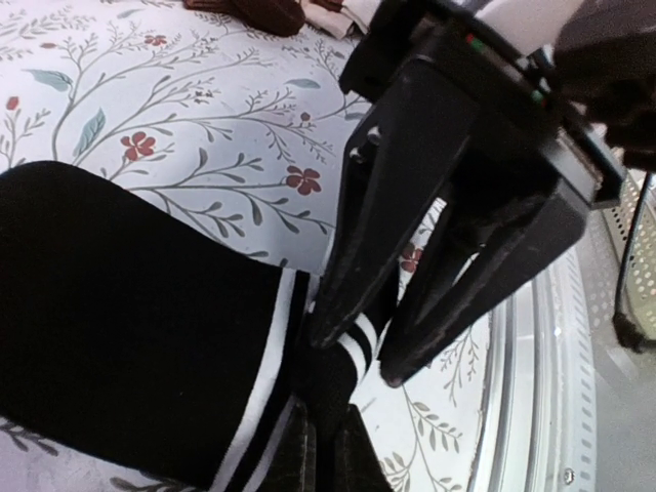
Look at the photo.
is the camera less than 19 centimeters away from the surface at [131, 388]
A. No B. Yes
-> B.
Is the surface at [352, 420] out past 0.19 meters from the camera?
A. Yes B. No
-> B.
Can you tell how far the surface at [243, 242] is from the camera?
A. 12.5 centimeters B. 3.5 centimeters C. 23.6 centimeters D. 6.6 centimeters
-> A.
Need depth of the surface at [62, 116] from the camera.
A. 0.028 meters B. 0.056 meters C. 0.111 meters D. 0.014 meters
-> C.
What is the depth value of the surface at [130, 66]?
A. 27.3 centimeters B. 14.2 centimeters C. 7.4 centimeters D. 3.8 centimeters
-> B.
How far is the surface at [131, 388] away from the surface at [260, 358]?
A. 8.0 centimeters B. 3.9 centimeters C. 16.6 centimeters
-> B.
